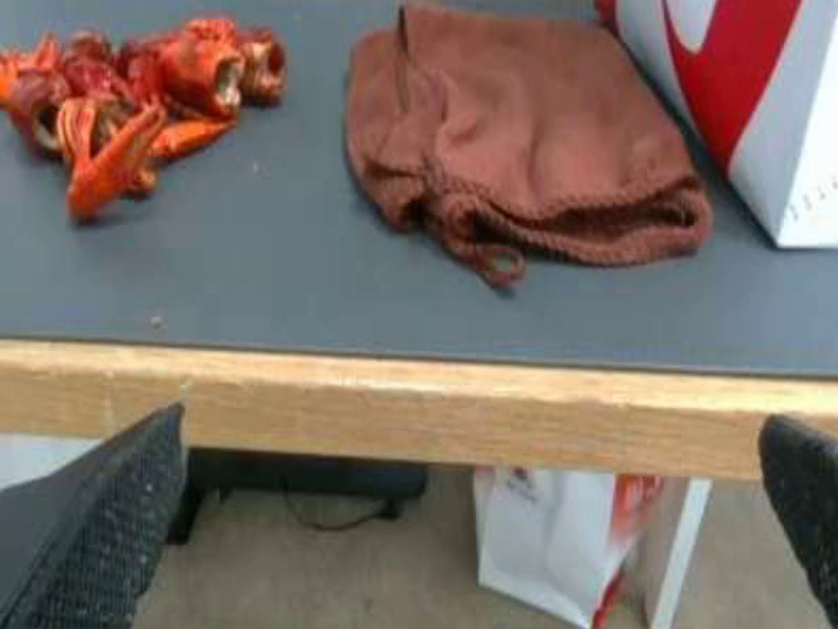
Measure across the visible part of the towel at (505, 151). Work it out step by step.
True size ≈ 15.9 cm
Edges: (343, 134), (697, 172)
Size in the image = √((697 - 343)² + (172 - 134)²) = 356 px
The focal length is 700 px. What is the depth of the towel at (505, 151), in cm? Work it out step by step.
Depth = focal length × true size / size in the image = 700 × 15.9 / 356 = 31.3 cm
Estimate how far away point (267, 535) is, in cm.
125.6
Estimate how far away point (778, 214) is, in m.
0.270
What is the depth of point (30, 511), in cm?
8.8
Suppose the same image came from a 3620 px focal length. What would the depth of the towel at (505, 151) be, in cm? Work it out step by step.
Depth = focal length × true size / size in the image = 3620 × 15.9 / 356 = 161.7 cm
